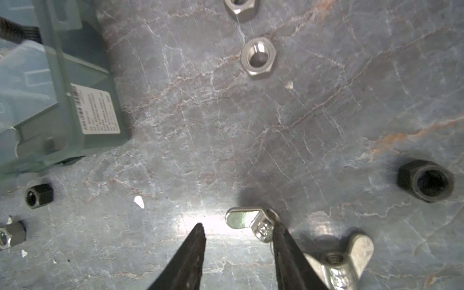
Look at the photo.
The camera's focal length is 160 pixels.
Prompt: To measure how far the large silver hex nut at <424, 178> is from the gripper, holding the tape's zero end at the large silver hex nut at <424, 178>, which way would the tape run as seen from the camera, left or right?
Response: left

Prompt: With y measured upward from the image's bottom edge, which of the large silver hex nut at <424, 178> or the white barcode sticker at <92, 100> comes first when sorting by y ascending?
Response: the large silver hex nut

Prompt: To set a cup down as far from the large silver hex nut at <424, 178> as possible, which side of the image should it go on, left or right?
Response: left

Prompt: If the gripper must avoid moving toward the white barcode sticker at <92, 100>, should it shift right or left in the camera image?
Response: right

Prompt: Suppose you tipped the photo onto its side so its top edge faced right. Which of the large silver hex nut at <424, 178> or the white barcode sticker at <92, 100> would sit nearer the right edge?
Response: the white barcode sticker

